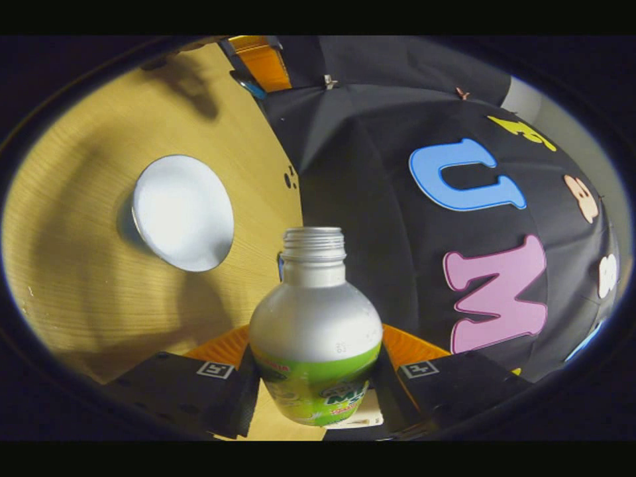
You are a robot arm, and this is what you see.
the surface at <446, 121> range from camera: 0.478 m
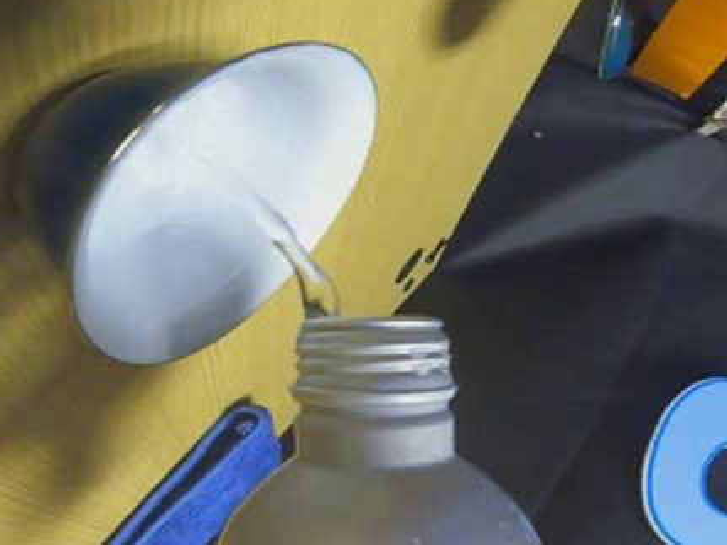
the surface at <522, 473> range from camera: 0.559 m
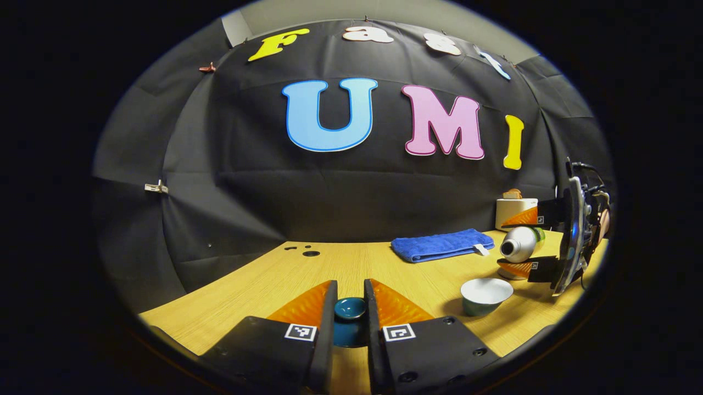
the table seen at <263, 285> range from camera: 0.287 m
